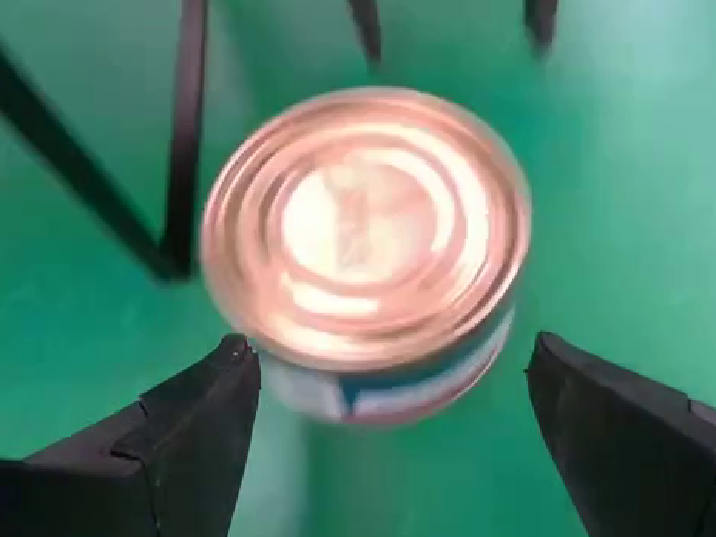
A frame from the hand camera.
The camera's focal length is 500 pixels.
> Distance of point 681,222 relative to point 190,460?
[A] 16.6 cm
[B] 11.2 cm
[A] 16.6 cm
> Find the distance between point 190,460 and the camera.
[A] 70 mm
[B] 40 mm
[A] 70 mm
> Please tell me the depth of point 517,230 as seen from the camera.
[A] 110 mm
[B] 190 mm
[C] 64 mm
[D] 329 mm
[A] 110 mm
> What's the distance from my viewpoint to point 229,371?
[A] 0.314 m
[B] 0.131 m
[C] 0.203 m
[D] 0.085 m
[D] 0.085 m
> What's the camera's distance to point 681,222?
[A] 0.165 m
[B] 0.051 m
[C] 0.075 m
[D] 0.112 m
[A] 0.165 m
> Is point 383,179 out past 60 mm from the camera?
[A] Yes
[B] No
[A] Yes
